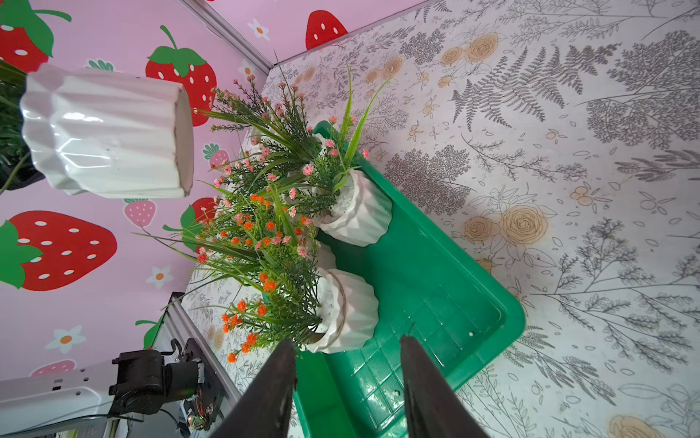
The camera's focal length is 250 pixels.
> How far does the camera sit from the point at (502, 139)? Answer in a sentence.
From where the picture was taken, the point at (502, 139) is about 286 mm away.
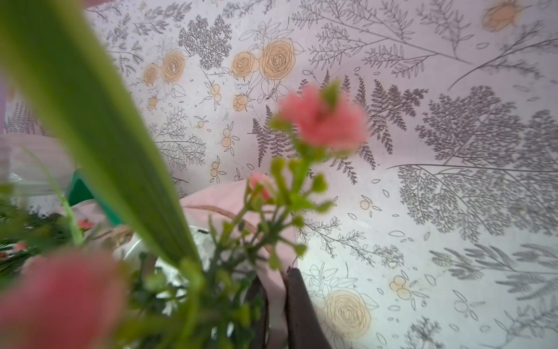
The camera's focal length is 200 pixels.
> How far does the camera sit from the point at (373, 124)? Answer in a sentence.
From where the picture was taken, the point at (373, 124) is about 172 mm away.
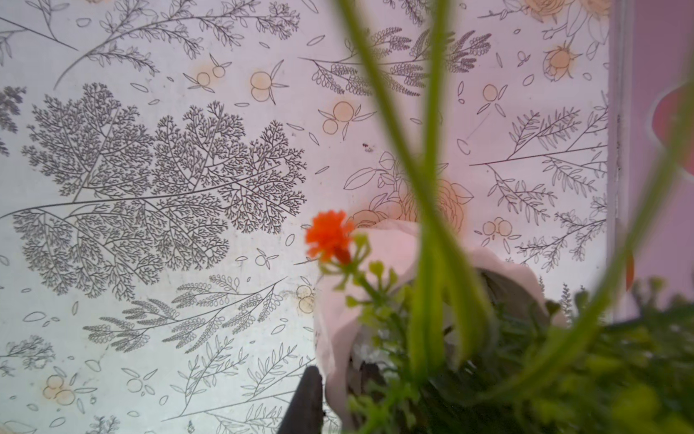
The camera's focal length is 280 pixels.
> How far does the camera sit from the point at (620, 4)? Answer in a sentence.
From where the picture was taken, the point at (620, 4) is about 192 mm away.
